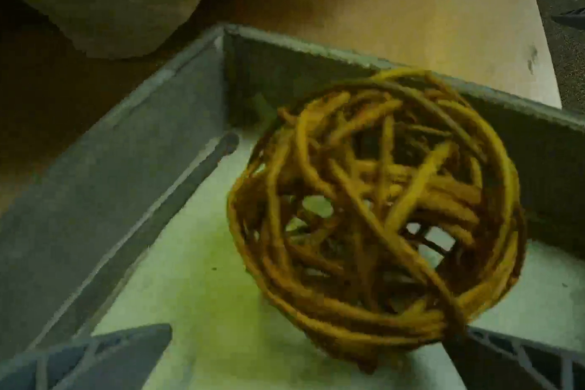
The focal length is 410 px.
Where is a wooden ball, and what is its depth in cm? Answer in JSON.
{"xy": [377, 219], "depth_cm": 8.5}
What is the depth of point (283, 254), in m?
0.094
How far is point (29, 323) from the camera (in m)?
0.136
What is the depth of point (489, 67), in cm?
21.5
